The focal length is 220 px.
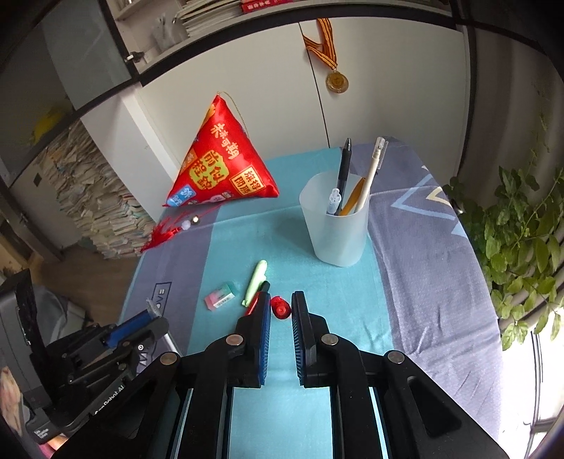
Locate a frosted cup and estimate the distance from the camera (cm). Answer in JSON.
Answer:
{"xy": [337, 226], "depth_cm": 20.7}

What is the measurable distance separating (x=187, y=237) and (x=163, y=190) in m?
0.46

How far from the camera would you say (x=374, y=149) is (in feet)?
0.57

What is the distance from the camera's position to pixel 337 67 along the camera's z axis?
0.43 meters

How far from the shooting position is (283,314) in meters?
0.12

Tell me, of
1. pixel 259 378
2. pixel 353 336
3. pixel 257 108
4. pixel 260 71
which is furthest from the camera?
pixel 257 108

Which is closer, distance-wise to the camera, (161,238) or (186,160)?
(186,160)

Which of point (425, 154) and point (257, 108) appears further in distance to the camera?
point (425, 154)

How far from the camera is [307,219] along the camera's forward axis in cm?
22.7

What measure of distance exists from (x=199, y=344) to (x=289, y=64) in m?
0.65

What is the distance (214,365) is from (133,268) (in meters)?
1.52

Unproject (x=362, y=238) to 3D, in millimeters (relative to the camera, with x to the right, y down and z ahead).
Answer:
(96, -4, 240)

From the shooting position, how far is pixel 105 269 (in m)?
1.33

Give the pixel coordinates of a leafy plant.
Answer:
(511, 240)

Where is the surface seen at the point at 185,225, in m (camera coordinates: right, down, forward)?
(-0.189, -0.032, 0.405)

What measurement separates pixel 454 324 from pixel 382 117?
1.990ft

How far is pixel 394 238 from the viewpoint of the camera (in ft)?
0.88

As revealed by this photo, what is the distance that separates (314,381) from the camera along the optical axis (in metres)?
0.07

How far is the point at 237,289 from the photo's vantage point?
0.28 m
